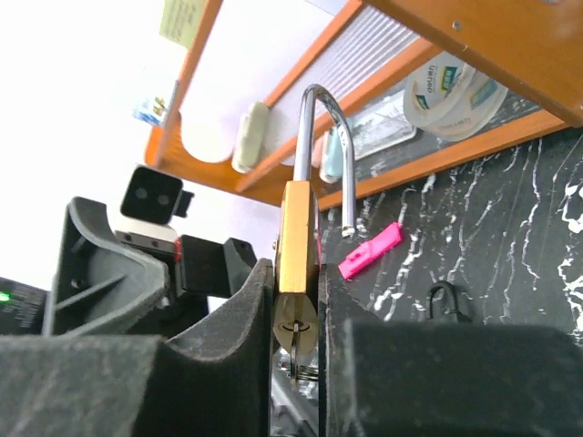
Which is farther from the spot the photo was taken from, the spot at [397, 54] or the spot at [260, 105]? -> The spot at [260, 105].
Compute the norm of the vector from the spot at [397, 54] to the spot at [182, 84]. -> About 7.7 in.
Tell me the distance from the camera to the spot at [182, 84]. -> About 14.6 in.
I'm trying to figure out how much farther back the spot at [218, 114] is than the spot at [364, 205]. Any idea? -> About 6.4 in.
